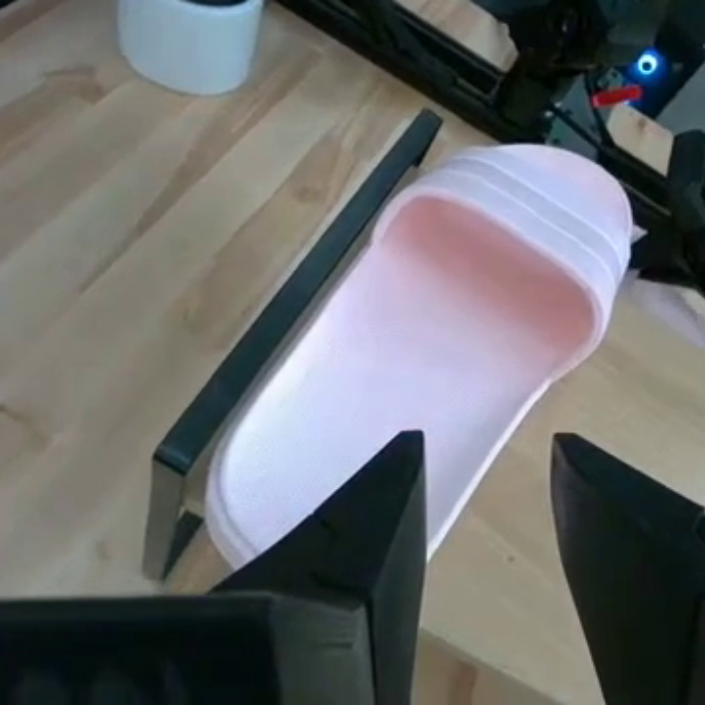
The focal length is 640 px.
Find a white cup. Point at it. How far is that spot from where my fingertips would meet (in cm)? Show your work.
Where the fingertips would meet: at (504, 458), depth ~ 10.9 cm
White cup: at (192, 40), depth ~ 45.0 cm
Ahead = object depth - fingertip depth = 45.0 - 10.9 = 34.1 cm
Right of the fingertips ~ -18.8 cm
Down from the fingertips ~ -23.9 cm
Straight-line distance = sqrt(ahead**2 + right**2 + down**2) = sqrt(34.1**2 + (-18.8)**2 + (-23.9)**2) = 45.7 cm
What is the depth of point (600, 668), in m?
0.084
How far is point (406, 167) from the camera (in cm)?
28.7
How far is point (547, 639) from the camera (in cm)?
23.0
